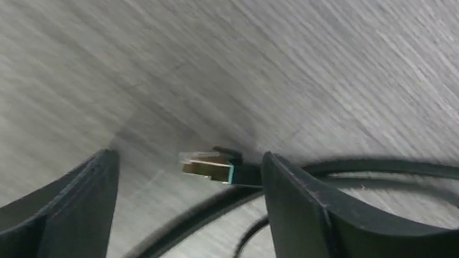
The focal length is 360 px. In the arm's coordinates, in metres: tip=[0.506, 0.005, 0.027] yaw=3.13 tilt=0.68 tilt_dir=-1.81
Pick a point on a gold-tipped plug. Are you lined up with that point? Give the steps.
Gold-tipped plug: at (210, 166)
Where the gripper would land if lowered straight down: (187, 156)
Error right in the picture: about 0.010 m
Error up in the picture: about -0.005 m
Picture right, in the arm's axes = (cos(yaw), sin(yaw)) = (cos(3.13), sin(3.13)) = (-1.000, 0.012)
Picture up, in the arm's axes = (-sin(yaw), cos(yaw)) = (-0.012, -1.000)
Move = error right * picture right + error up * picture up = 0.010 * (-1.000, 0.012) + (-0.005) * (-0.012, -1.000) = (-0.010, 0.005) m
Goal = tip + move = (0.506, 0.005) + (-0.010, 0.005) = (0.496, 0.010) m
Length of the move = sqrt((-0.010)^2 + 0.005^2) = 0.011 m
Lined up (within 0.02 m)? 0.011 < 0.02, so yes
